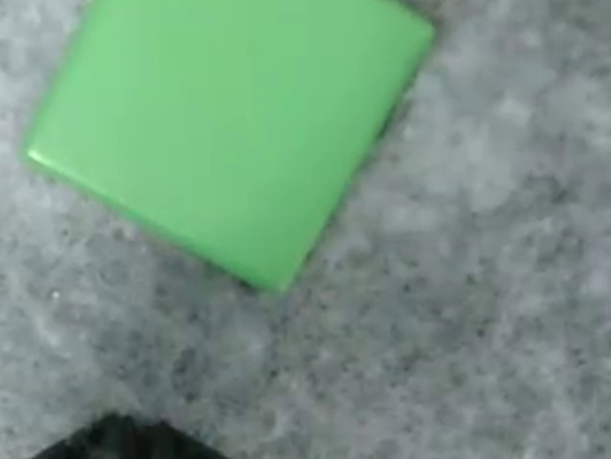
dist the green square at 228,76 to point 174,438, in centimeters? 4.5 cm
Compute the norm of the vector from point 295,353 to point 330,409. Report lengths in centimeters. 0.9 cm
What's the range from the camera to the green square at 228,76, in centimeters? 9.7 cm
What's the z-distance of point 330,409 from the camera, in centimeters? 11.6 cm
